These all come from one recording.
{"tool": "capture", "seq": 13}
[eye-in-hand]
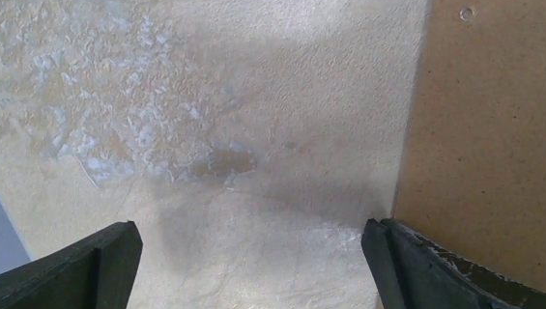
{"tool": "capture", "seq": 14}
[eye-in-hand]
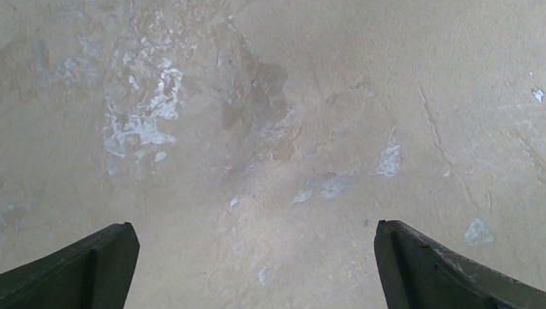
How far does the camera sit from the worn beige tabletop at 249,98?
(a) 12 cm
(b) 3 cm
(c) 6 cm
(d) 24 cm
(d) 24 cm
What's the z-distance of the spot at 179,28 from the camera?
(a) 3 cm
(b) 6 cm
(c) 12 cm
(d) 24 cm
(d) 24 cm
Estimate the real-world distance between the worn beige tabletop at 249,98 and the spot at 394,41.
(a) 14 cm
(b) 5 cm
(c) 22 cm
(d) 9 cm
(d) 9 cm
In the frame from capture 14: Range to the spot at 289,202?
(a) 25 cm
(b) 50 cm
(a) 25 cm
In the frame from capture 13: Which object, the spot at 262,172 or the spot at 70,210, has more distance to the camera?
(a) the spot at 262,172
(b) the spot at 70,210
(b) the spot at 70,210
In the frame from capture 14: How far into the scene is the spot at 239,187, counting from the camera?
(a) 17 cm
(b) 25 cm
(b) 25 cm
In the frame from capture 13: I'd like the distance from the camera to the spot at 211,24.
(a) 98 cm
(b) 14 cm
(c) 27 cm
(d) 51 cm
(b) 14 cm
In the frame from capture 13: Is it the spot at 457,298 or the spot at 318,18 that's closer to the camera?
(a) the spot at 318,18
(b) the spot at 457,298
(b) the spot at 457,298
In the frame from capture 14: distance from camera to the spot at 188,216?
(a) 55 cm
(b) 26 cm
(b) 26 cm
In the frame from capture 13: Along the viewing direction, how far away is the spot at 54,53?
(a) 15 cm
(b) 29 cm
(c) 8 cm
(a) 15 cm
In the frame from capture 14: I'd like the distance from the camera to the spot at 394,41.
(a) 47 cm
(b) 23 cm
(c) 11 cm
(b) 23 cm
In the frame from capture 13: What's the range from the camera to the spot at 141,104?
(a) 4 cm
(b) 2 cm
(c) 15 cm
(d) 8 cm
(c) 15 cm
